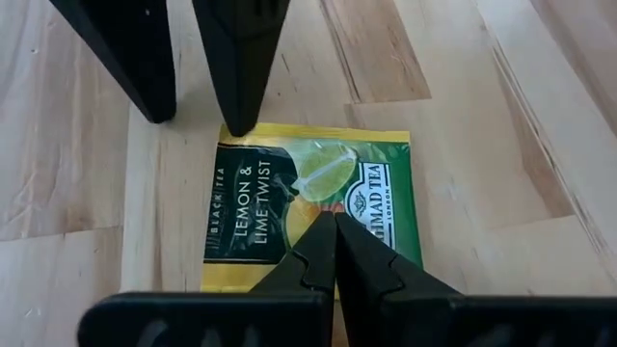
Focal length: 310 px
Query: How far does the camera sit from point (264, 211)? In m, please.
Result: 0.120
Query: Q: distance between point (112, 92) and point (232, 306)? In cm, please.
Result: 12.9
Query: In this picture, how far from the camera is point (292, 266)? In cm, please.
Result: 6.7
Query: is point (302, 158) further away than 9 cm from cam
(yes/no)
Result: Yes
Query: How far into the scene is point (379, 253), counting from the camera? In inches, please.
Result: 3.0
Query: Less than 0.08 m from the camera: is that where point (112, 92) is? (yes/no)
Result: No
